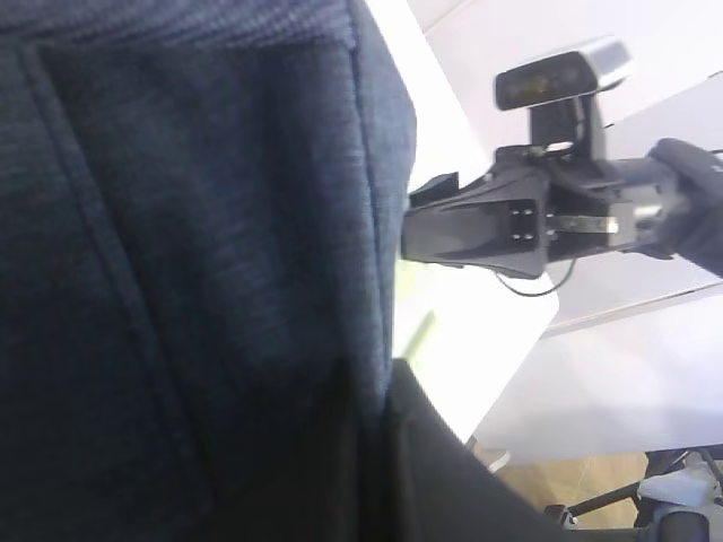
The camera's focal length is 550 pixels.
> Depth to the point at 389,383, please. (Unit: centimeters)
10.1 cm
> Looking from the camera, how much further away is the point at 461,384 than the point at 469,509, in centimeters?
47.6 cm
> camera to the point at 358,390 distance pls
(Unit: centimeters)
9.8 cm
> What distance separates the point at 305,516 from the camera, in centimeters?
6.5 cm
> At what distance from the camera does the point at 325,370 appear, in centimeters?
10.4 cm
